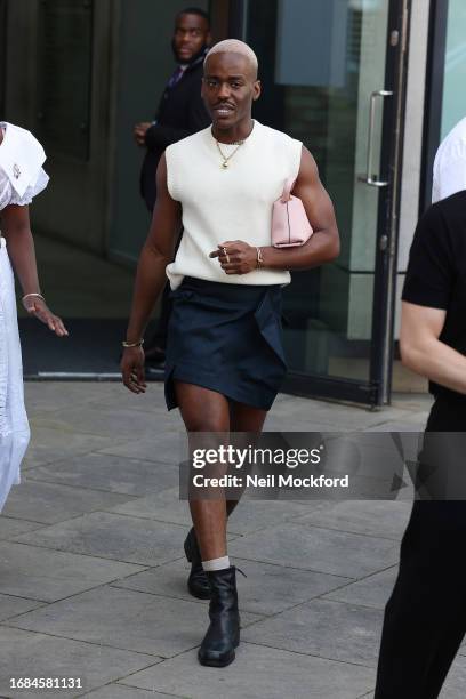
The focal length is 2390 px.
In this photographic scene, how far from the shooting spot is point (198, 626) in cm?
736

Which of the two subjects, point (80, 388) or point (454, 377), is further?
point (80, 388)

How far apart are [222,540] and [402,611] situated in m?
1.71

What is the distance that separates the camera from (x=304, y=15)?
12.4 m

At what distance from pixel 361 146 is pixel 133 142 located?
25.9 feet

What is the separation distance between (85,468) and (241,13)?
3.19m

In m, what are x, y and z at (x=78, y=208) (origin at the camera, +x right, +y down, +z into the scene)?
(-1.43, -1.30, 22.12)

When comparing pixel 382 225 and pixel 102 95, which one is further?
pixel 102 95

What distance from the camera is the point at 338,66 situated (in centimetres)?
1243

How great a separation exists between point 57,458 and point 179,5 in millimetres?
8968

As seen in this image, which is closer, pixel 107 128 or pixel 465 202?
pixel 465 202

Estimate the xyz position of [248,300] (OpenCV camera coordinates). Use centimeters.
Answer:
(5, -15, 733)

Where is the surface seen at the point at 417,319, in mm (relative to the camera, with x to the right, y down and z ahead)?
(409, -67, 5310)

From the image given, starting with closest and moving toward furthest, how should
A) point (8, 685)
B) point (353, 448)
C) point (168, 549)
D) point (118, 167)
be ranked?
point (8, 685)
point (168, 549)
point (353, 448)
point (118, 167)

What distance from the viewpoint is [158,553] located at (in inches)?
334

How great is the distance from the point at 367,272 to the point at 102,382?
1603 millimetres

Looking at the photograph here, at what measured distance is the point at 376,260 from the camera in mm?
12203

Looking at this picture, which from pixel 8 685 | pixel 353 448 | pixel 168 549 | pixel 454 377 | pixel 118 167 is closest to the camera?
pixel 454 377

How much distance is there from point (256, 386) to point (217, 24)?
6.65 m

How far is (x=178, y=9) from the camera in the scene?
1893 centimetres

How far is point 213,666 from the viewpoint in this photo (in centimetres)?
687

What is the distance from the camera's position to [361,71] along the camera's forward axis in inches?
487

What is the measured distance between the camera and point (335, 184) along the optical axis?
12.6 meters
